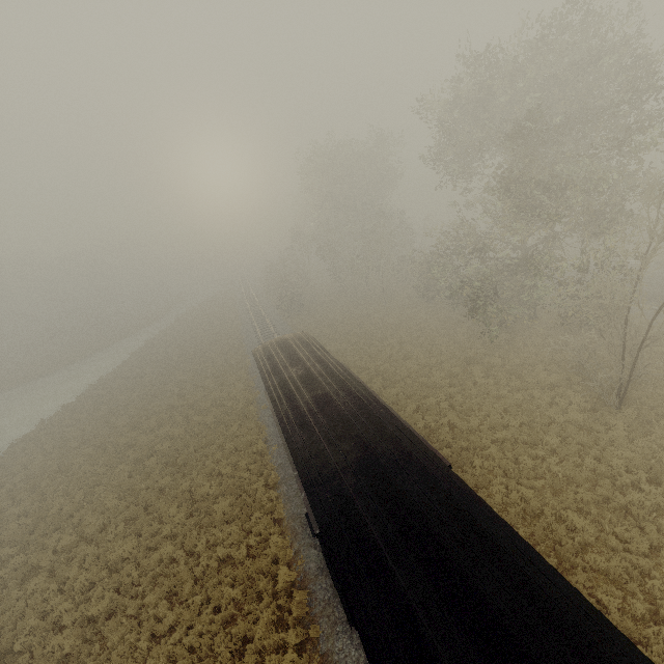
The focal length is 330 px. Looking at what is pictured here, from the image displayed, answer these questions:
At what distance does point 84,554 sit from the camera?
1514 cm

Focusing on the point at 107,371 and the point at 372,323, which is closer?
the point at 372,323

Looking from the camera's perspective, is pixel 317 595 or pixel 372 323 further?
pixel 372 323

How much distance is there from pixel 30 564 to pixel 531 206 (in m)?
29.6

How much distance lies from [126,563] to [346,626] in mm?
10139

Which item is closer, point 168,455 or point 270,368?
point 270,368

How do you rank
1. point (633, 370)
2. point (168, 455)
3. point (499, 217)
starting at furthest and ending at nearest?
point (168, 455) > point (499, 217) > point (633, 370)

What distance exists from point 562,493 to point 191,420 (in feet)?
70.3

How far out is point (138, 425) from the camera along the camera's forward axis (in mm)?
25016

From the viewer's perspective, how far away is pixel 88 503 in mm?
18641

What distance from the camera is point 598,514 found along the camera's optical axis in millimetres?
11617

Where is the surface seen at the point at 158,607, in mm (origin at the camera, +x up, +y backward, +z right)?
(-10267, -12375, -6478)

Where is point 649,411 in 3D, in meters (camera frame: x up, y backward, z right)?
(-3.52, -14.73, 14.11)

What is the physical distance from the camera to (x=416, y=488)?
25.2ft

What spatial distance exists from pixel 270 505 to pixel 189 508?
457 cm

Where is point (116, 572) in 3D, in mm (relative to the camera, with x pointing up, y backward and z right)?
(-10275, -14203, -9210)

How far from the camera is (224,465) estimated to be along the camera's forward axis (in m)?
18.2

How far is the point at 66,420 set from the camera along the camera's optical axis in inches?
1118

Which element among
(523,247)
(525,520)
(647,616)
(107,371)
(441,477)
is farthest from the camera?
(107,371)
